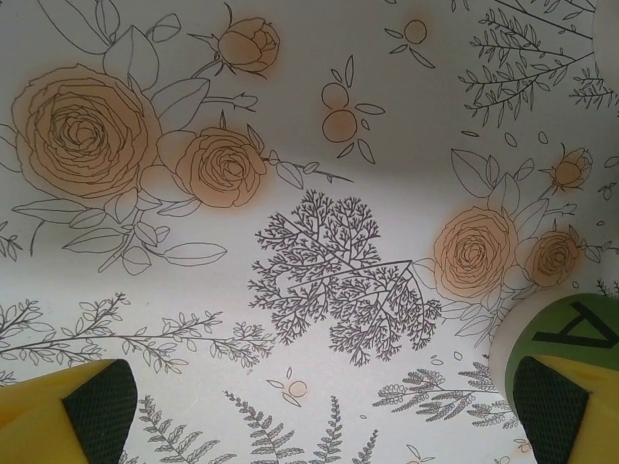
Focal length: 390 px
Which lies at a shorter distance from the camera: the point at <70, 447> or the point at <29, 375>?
the point at <70, 447>

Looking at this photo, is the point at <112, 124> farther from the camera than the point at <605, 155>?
no

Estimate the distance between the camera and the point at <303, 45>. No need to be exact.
13 centimeters

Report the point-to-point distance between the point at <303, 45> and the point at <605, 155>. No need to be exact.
14 centimeters

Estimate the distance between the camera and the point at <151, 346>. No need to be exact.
14 centimeters

